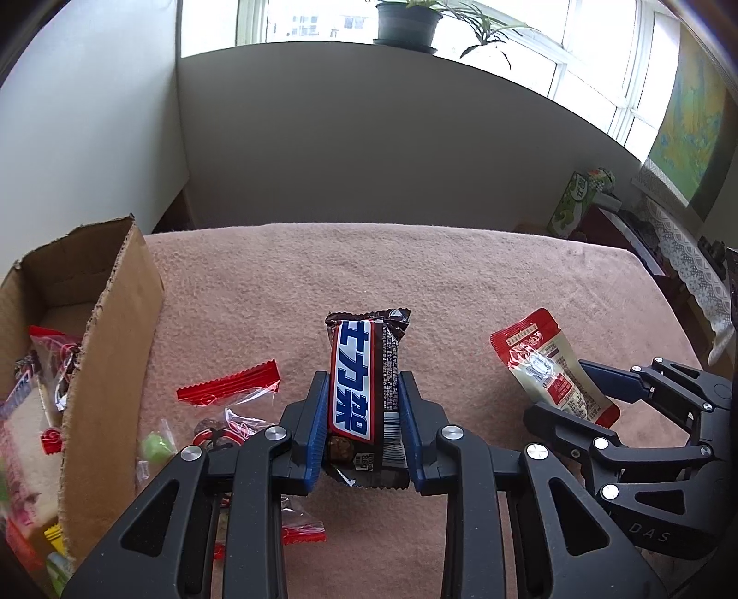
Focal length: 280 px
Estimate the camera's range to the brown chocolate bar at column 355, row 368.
Around 11.5 cm.
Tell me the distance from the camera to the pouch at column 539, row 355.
Around 14.4 cm.
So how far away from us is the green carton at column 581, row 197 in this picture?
Around 65.0 cm.
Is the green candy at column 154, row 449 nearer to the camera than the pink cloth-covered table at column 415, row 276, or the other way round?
The green candy.
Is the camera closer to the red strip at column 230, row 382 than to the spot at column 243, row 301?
Yes.
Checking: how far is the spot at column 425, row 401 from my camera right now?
Around 9.5 cm.
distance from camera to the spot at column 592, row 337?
Around 19.1 cm.
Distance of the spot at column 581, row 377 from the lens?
Around 13.6 cm.
